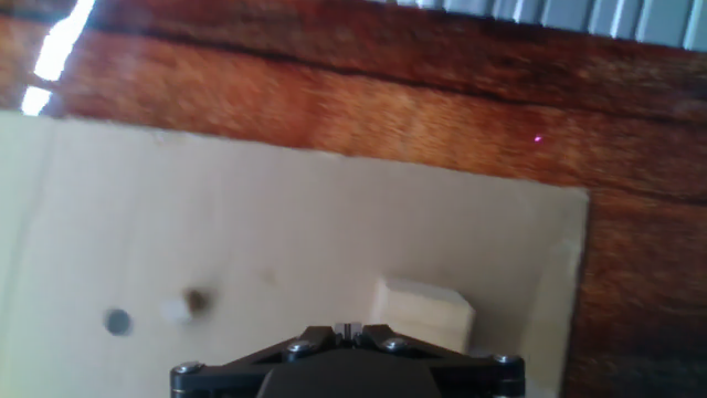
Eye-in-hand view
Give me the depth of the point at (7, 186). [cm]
38.9cm

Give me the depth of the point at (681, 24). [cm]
39.5cm

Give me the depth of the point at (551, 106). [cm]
39.3cm

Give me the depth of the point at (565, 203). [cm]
38.6cm

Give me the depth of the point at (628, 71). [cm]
39.4cm

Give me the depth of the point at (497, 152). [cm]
39.2cm

